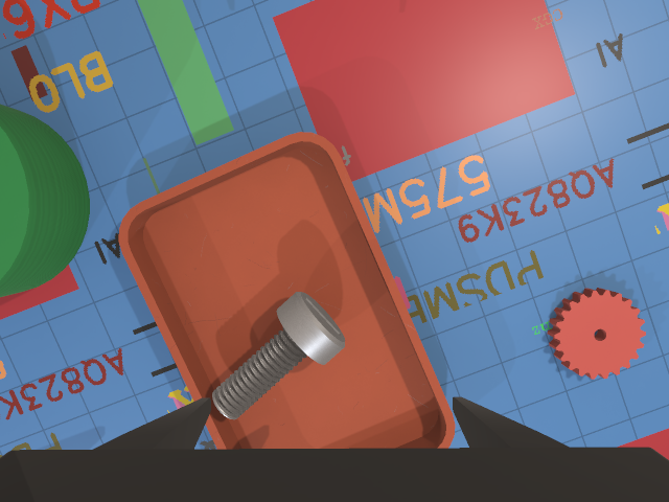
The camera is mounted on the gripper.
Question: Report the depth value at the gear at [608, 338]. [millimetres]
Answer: 239 mm.

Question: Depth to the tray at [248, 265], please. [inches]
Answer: 9.5 in.

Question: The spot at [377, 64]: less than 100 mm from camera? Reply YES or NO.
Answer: NO.

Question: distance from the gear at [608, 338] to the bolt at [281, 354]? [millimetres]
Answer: 180 mm.

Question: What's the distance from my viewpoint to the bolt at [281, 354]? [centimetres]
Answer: 21.8 cm.

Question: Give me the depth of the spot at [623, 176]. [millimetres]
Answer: 239 mm.

